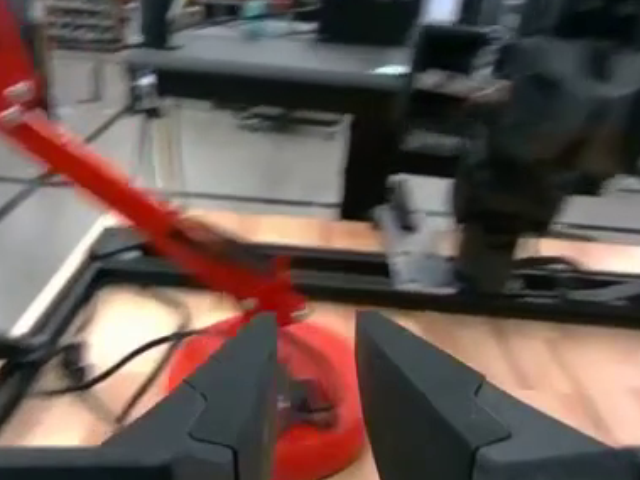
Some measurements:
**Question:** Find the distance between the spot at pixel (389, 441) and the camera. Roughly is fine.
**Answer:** 8 cm

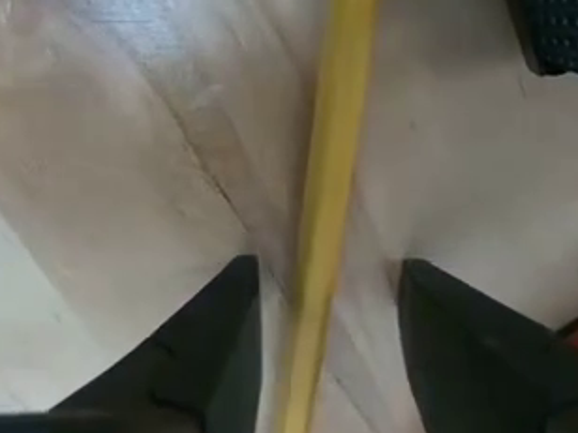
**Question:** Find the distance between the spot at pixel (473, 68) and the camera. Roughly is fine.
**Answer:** 9 cm

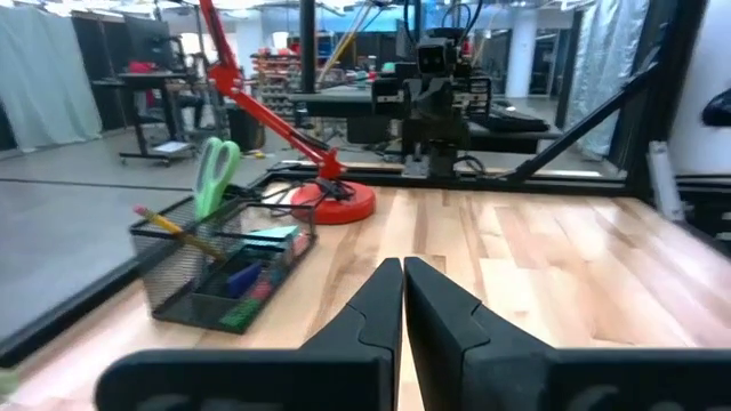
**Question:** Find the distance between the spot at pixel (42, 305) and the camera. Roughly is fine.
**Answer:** 156 cm

